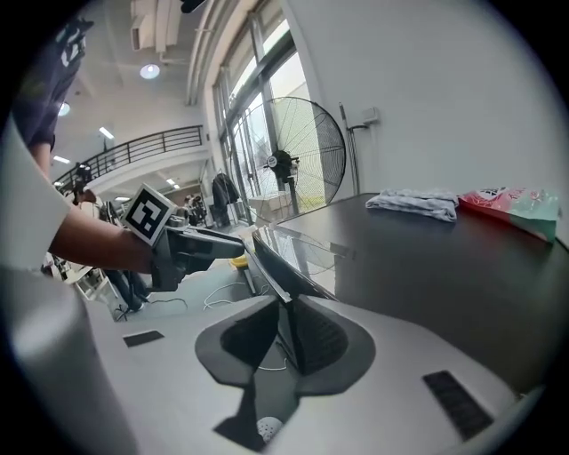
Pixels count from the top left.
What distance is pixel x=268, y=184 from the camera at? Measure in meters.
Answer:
2.22 m
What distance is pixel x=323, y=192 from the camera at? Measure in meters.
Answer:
0.94 m
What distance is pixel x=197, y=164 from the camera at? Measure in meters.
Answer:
4.12 m
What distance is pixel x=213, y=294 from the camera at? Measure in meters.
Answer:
1.32 m
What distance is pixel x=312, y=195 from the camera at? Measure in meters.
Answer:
1.00 m
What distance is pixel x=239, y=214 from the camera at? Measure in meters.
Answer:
4.12 m
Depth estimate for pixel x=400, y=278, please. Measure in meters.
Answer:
0.10 m
